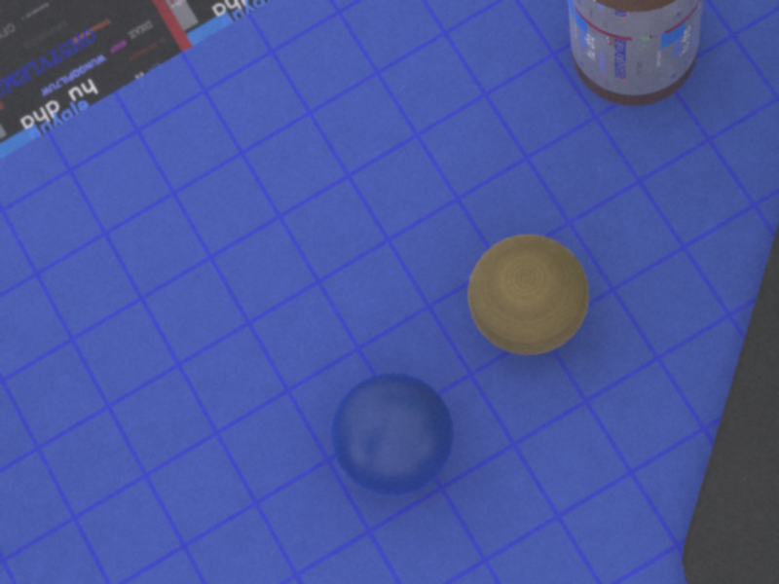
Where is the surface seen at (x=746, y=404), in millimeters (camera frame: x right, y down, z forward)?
(166, 52, 837)

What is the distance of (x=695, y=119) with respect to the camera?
2.912 feet

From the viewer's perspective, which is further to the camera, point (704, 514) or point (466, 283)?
point (466, 283)

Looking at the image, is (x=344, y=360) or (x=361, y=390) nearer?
(x=361, y=390)

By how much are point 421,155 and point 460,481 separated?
0.17 m

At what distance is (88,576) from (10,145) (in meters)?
0.91

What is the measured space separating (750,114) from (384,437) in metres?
0.25

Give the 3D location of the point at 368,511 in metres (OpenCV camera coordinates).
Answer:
(-0.010, 0.104, 0.855)

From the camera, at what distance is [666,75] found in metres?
0.86

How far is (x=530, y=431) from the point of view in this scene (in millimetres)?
856

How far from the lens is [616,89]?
2.872 feet

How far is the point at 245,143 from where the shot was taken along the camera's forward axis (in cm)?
91.3

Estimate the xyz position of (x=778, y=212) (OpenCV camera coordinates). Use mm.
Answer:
(188, -38, 870)

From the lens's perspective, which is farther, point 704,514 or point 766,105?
point 766,105

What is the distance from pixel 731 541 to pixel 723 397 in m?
0.07

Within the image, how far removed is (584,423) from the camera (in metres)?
0.85

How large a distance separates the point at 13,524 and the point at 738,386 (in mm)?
354

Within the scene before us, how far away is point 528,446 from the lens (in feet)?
2.80

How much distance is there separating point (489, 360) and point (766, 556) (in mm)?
159

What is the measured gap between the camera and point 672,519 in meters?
0.84

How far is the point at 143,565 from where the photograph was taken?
2.826ft
